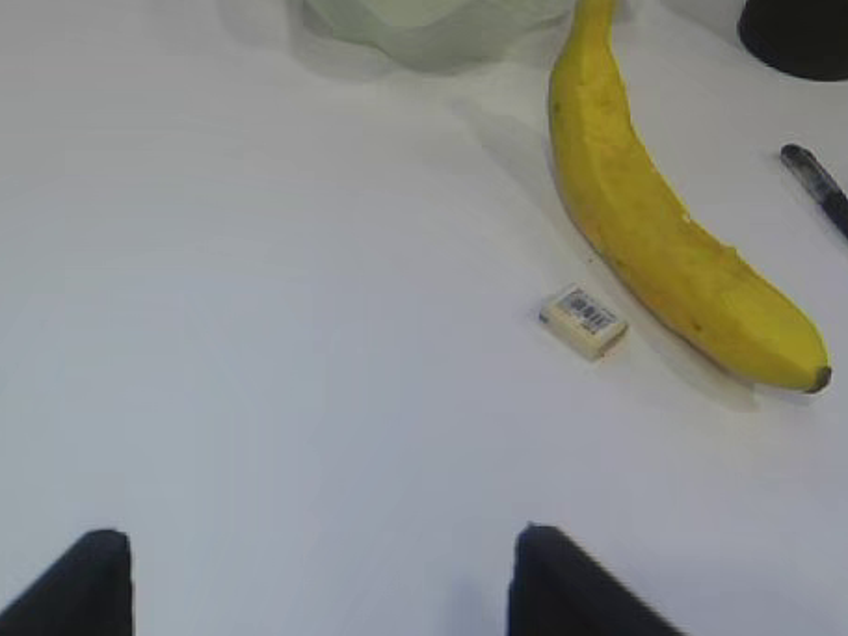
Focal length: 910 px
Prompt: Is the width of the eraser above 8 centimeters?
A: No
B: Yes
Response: A

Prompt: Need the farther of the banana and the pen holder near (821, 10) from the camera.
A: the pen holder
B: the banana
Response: A

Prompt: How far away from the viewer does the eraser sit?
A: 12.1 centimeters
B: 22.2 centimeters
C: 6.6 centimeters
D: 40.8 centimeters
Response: D

